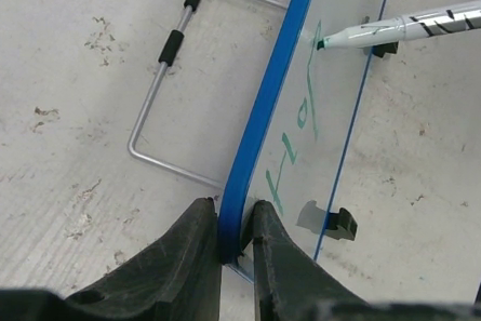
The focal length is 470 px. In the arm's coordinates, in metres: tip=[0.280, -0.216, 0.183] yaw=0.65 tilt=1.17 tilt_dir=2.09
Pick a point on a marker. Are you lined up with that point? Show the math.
Marker: at (473, 15)
Where the gripper would land, going straight down: (234, 210)
Error right in the image ≈ 0.082 m
Error up in the image ≈ 0.071 m
Image right, in the arm's axes = (cos(yaw), sin(yaw)) = (cos(0.65), sin(0.65)) = (0.796, 0.605)
Image up, in the arm's axes = (-sin(yaw), cos(yaw)) = (-0.605, 0.796)
Move = error right · image right + error up · image up = 0.082 · (0.796, 0.605) + 0.071 · (-0.605, 0.796) = (0.022, 0.106) m
New position = tip + move = (0.280, -0.216) + (0.022, 0.106) = (0.302, -0.110) m
Distance to move = √(0.022² + 0.106²) = 0.108 m
Lined up (within 0.02 m)? 0.108 ≥ 0.02, so no
